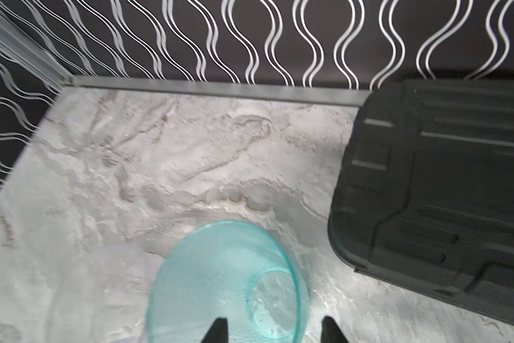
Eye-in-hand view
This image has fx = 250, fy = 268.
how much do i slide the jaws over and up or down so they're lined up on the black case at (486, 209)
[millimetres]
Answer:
right by 125, up by 13
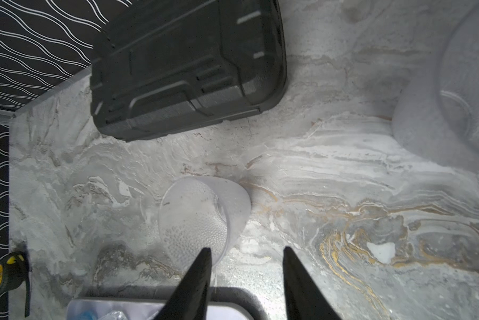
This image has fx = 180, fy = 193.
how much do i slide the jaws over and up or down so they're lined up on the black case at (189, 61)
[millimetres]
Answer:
left by 58, up by 87
